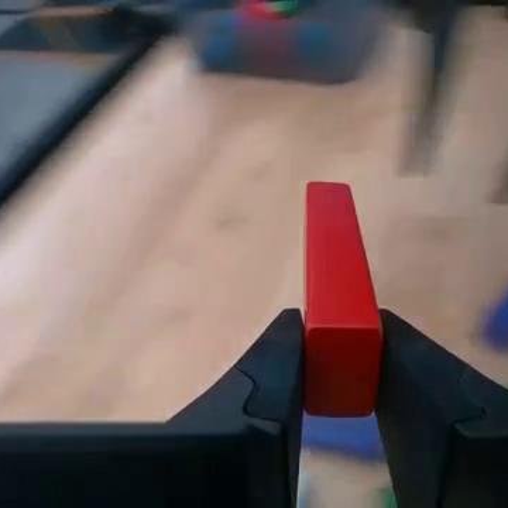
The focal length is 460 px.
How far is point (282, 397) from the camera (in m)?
0.066
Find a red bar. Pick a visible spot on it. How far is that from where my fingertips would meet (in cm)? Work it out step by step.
Where the fingertips would meet: at (334, 338), depth ≈ 11.0 cm
Red bar: at (339, 295), depth ≈ 9.5 cm
Ahead = object depth − fingertip depth = 9.5 − 11.0 = -1.5 cm
Right of the fingertips ≈ 0.0 cm
Down from the fingertips ≈ -1.1 cm
Distance = √(ahead² + right² + down²) = √((-1.5)² + 0.0² + (-1.1)²) = 1.9 cm
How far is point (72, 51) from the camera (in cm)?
255.9
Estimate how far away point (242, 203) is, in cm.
33.2
